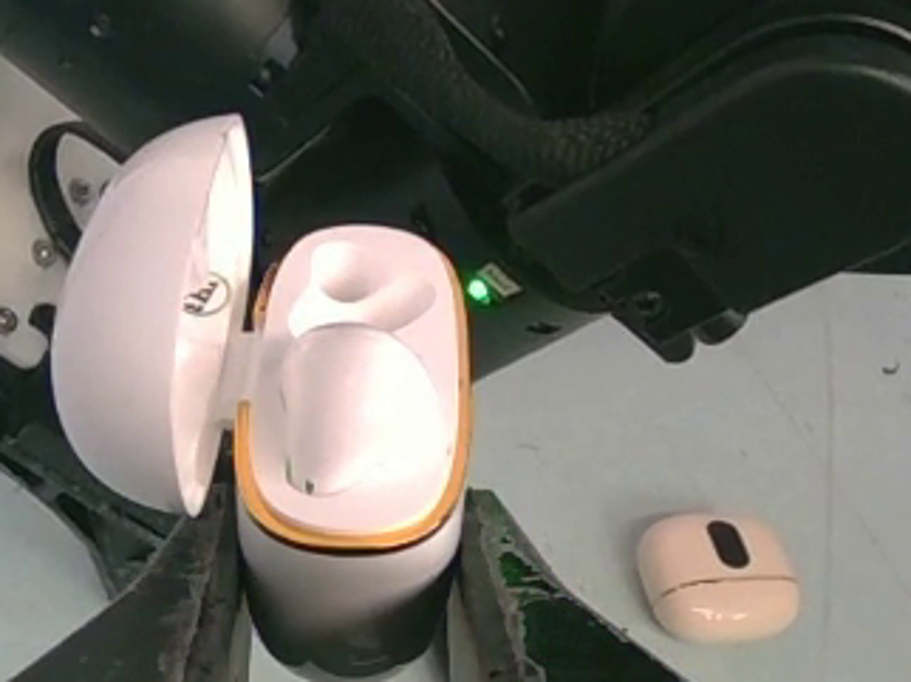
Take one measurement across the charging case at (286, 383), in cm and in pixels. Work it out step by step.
Physical span: about 4.8 cm
Endpoints: (103, 199), (453, 550)
Span in pixels = sqrt((453 - 103)^2 + (550 - 199)^2) = 496 px
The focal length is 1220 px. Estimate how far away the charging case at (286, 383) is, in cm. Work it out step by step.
Depth = focal length * physical span / span in pixels = 1220 * 4.8 / 496 = 11.8 cm
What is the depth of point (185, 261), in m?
0.115
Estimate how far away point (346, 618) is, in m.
0.116
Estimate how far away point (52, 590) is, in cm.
35.6
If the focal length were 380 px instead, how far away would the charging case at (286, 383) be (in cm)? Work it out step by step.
Depth = focal length * physical span / span in pixels = 380 * 4.8 / 496 = 3.7 cm
